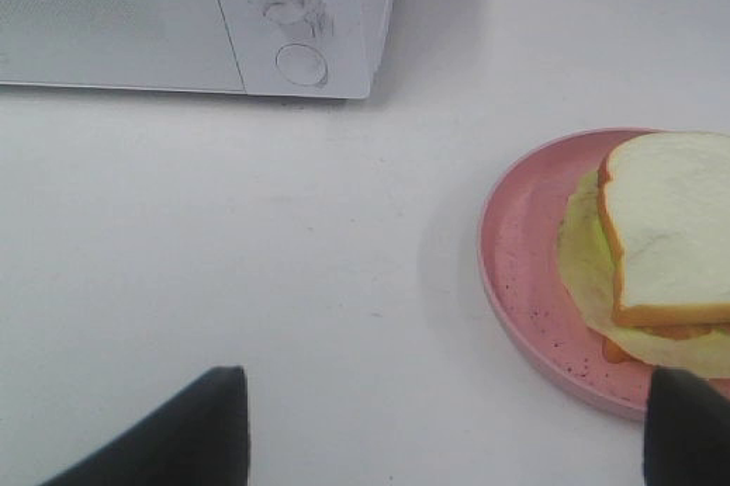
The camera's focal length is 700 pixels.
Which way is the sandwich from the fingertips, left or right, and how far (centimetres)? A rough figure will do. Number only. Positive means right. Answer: +13
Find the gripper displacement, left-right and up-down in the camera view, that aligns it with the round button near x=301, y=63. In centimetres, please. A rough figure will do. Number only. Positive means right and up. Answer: -10, +1
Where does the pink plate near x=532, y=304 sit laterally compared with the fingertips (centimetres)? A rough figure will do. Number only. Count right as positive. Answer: +6
